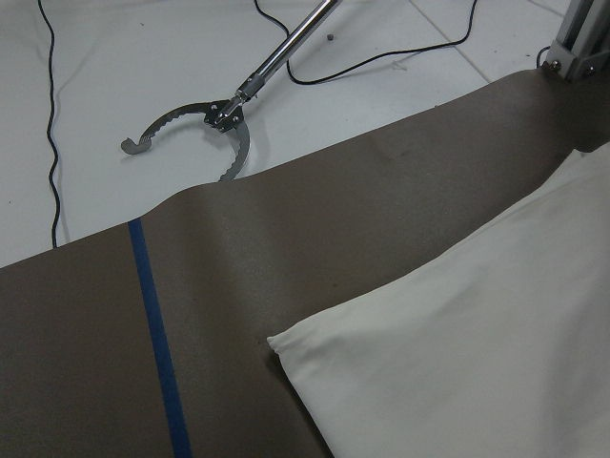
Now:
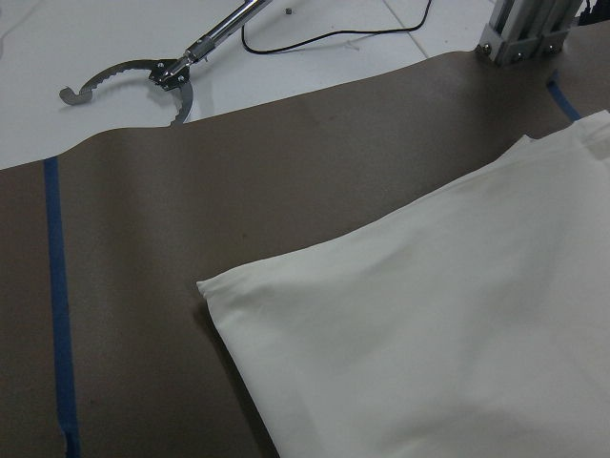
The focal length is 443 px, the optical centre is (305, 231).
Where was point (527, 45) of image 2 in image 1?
[599, 58]
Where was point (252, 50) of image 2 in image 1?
[299, 81]
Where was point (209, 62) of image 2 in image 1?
[259, 98]
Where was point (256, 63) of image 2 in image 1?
[306, 94]
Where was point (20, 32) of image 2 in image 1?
[74, 87]
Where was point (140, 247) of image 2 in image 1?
[234, 306]
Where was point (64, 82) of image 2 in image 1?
[123, 133]
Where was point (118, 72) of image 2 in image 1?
[174, 118]
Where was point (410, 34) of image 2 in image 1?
[456, 48]
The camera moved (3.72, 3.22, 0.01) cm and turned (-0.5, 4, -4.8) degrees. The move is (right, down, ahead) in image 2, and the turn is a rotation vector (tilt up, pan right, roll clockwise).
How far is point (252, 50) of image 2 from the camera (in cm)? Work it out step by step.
Same point in image 1: (299, 81)
Lens distortion: small
With the camera's turn undone = (299, 81) rotated by (0.5, -4, 4.8) degrees = (281, 75)
Disparity in x = 281 - 252 = 29 px
Pixels from centre = 281 - 305 = -24 px
Depth = (focal length * move right - pixels from centre * move ahead) / disparity = (443 * 3.72 - (-24) * 0.01) / 29 = (1647.96 - (-0.24)) / 29 = 1648.2 / 29 = 56.8 cm
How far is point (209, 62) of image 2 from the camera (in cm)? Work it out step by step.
Same point in image 1: (259, 98)
Lens distortion: small
With the camera's turn undone = (259, 98) rotated by (0.5, -4, 4.8) degrees = (239, 88)
Disparity in x = 239 - 209 = 30 px
Pixels from centre = 239 - 305 = -66 px
Depth = (focal length * move right - pixels from centre * move ahead) / disparity = (443 * 3.72 - (-66) * 0.01) / 30 = (1647.96 - (-0.66)) / 30 = 1648.62 / 30 = 55.0 cm
